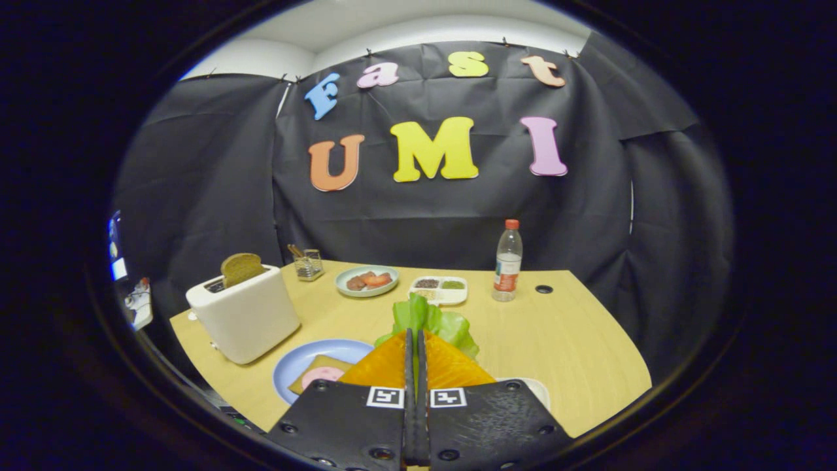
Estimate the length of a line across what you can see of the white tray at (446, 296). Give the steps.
Physical span ≈ 16.9 cm
Edges: (409, 289), (467, 292)
Apparent span = √((467 − 409)² + (292 − 289)²) = 58 px
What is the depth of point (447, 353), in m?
0.104
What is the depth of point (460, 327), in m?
0.155
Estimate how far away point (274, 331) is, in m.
0.300
